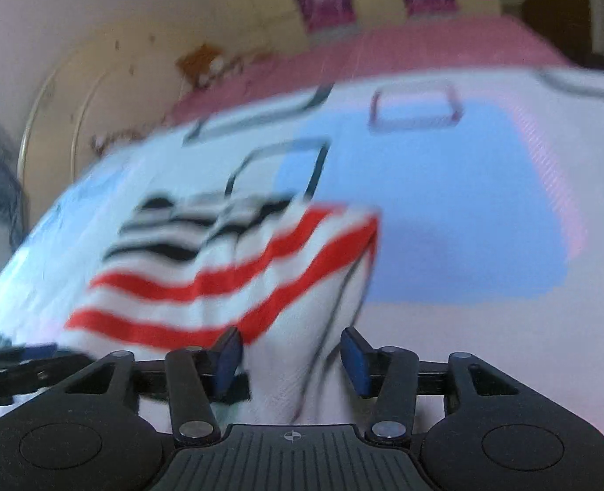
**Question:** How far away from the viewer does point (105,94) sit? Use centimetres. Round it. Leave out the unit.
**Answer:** 114

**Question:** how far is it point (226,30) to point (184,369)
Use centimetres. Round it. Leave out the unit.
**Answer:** 270

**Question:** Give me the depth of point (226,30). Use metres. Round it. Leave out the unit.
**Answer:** 2.10

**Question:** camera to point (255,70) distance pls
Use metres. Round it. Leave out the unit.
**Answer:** 1.74

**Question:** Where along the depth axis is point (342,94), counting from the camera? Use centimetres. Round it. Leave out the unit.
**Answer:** 43

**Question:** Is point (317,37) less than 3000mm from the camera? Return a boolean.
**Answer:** True

